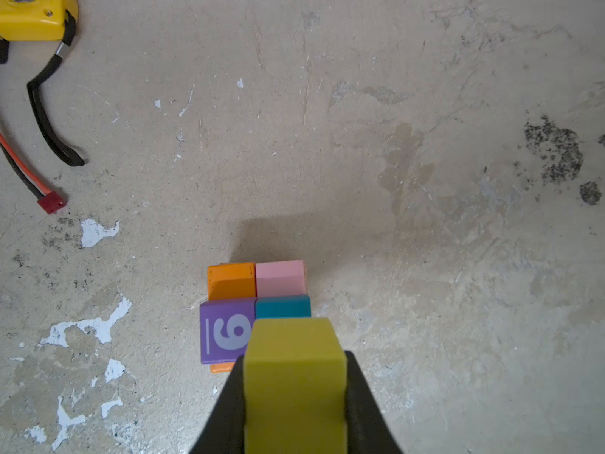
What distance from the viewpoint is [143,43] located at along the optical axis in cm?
21.6

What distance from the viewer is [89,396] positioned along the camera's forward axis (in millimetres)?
177

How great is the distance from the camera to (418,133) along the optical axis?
0.732 feet

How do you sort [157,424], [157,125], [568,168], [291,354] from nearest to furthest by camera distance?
[291,354] < [157,424] < [157,125] < [568,168]

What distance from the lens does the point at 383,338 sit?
19.8cm

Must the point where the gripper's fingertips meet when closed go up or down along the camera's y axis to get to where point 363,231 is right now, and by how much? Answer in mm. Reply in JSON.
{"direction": "up", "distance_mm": 46}

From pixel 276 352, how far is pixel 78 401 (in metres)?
0.204

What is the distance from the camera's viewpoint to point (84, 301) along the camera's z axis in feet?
0.606

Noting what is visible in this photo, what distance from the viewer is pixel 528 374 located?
203 millimetres

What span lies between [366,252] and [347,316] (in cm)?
4.9

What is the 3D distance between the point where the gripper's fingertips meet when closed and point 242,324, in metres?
0.048

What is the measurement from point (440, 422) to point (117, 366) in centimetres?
24.0

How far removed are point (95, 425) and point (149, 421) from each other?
3.9 cm

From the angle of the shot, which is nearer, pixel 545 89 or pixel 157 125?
pixel 157 125

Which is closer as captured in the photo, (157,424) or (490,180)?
(157,424)

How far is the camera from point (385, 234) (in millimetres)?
209

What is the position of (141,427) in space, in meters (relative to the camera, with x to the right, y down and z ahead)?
(-0.115, 0.134, 0.177)

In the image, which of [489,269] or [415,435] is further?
[489,269]

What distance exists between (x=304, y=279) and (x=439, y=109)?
186 mm

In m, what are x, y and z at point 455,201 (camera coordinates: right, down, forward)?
(0.125, -0.019, 0.217)

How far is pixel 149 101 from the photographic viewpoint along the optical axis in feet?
0.688

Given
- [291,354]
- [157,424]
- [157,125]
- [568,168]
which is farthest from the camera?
[568,168]

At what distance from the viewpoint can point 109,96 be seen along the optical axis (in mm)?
208

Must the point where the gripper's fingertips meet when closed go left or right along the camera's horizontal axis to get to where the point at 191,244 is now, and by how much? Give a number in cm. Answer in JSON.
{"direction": "left", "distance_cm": 8.2}

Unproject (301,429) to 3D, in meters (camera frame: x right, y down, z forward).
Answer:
(0.000, 0.051, 0.069)

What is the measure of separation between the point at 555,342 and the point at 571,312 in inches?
1.03

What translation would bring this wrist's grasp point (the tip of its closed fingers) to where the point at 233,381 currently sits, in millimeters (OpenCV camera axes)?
(-13, -10, -24)
